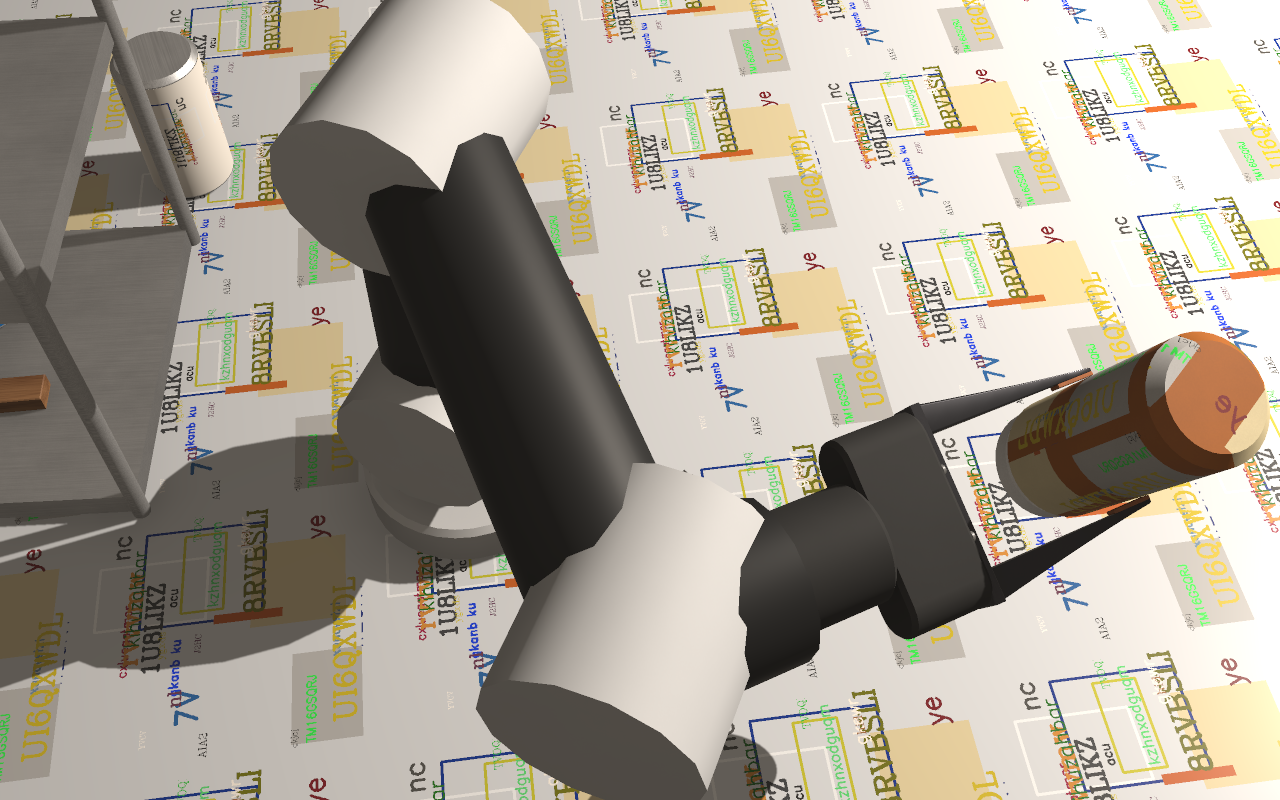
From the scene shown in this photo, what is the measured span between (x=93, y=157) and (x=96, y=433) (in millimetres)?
388

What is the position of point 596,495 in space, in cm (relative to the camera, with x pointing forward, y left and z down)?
(62.7, 1.9, 4.1)

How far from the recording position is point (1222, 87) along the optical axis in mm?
1240

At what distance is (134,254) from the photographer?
44.04 inches

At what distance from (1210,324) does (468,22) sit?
63.6 cm

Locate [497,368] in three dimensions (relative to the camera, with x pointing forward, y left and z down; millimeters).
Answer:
(654, 64, -14)

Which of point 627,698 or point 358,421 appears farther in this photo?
point 358,421

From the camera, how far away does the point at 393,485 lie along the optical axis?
93.6 centimetres

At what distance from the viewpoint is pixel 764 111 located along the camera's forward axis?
4.039 feet

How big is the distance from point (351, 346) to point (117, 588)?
24.3 cm

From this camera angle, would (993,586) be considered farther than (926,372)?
No

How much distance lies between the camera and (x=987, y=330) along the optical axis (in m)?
1.081

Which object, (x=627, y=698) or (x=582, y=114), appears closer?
(x=627, y=698)

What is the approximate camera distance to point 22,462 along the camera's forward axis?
100.2 centimetres

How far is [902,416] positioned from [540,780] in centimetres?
34.2

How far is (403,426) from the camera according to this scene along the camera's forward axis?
0.873 m

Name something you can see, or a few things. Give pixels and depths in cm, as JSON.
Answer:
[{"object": "can", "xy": [179, 111], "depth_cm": 110.8}]

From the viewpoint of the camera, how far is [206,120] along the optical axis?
3.721 feet
